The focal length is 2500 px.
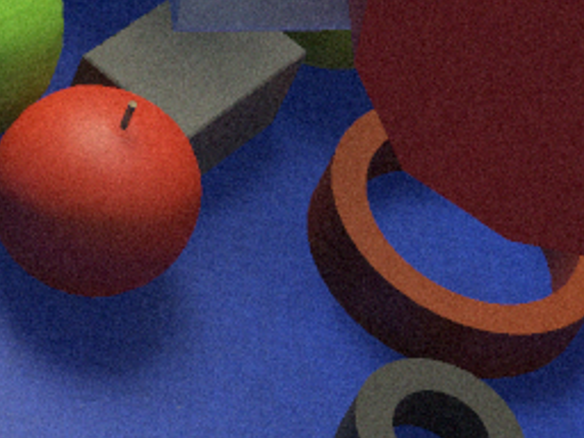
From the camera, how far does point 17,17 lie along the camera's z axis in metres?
0.75

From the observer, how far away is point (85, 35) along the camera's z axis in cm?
84.9

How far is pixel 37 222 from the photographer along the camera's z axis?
0.74 metres

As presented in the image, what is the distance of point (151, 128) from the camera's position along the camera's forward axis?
747 millimetres

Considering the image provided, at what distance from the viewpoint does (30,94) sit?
2.510 feet

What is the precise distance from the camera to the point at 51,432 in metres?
0.74

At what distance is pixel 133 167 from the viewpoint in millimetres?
736

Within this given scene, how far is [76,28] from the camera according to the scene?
850mm
